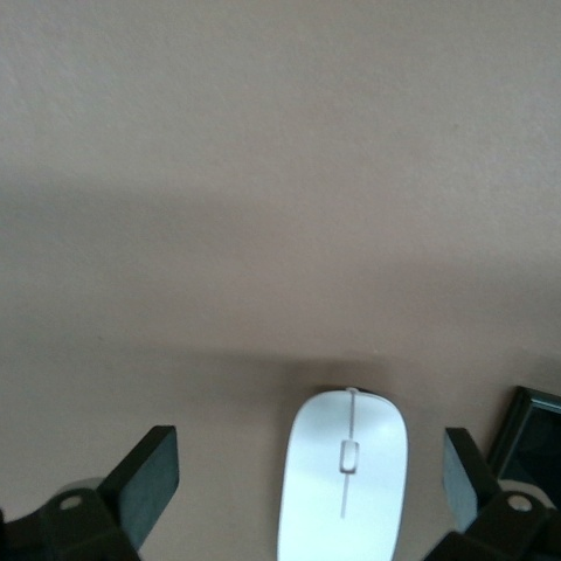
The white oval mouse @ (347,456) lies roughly 4 centimetres from the fingertips.
